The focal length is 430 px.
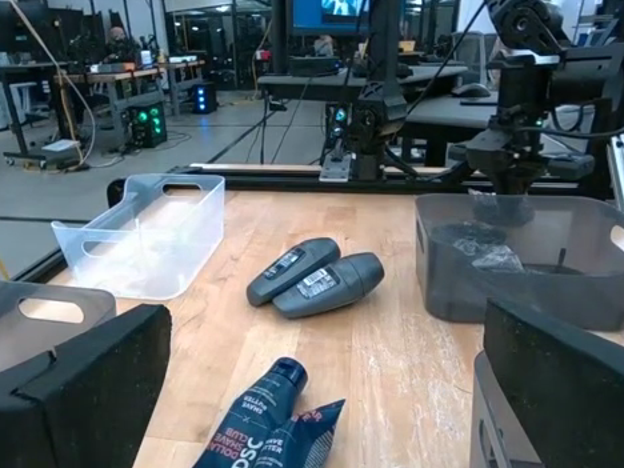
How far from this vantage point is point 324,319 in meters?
0.416

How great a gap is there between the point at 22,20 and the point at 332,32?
3.340 metres

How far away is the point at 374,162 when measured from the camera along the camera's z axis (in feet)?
2.447

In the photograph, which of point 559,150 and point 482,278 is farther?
point 559,150

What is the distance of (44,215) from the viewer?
2597 mm

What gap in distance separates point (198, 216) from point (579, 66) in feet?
1.534

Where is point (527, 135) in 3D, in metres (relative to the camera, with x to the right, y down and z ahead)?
(0.266, -0.122, 0.548)

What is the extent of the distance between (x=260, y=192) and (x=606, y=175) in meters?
0.541

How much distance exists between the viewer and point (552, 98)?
53.5 centimetres

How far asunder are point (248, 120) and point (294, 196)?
396.2cm

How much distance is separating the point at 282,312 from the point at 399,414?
14.5 cm

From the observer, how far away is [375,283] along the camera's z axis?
1.425 feet

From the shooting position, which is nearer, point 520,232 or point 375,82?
point 520,232

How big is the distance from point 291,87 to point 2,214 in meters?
2.410

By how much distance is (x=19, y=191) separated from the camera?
3042mm

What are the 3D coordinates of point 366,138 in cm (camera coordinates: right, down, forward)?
(8.8, -15.8, 72.0)

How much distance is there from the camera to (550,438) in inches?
3.36

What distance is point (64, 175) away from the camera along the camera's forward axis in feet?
10.995

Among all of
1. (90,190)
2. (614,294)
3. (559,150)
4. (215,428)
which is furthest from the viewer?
(90,190)

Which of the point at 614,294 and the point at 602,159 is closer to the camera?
the point at 614,294

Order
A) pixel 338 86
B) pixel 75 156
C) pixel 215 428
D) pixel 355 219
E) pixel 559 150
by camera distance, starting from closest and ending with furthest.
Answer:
pixel 215 428, pixel 559 150, pixel 355 219, pixel 338 86, pixel 75 156

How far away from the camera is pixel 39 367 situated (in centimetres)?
6.6

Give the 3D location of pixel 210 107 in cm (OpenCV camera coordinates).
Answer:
(-111.6, -138.2, 465.5)
